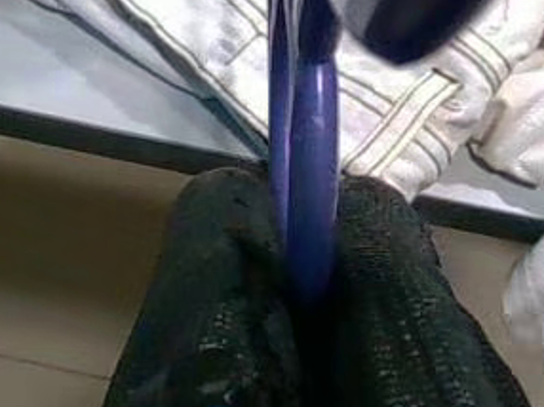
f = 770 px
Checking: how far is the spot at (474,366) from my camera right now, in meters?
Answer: It's about 0.062 m away.
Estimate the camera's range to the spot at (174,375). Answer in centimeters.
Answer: It's about 5.8 cm away.
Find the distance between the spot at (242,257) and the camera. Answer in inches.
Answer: It's 2.7 in away.
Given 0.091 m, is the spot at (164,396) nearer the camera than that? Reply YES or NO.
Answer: YES
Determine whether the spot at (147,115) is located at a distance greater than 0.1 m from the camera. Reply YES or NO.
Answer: YES
